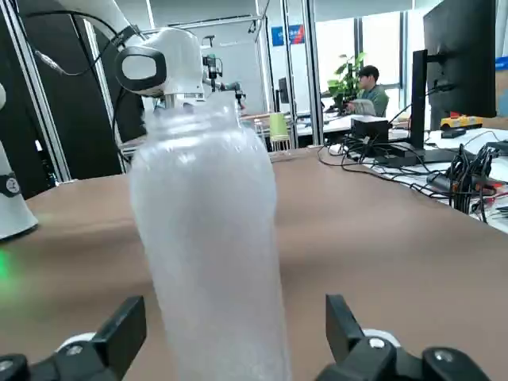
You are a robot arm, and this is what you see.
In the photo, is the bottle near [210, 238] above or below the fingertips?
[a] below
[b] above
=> [b]
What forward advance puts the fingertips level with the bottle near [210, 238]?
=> 8 mm.
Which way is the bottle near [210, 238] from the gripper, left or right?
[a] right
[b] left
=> [b]
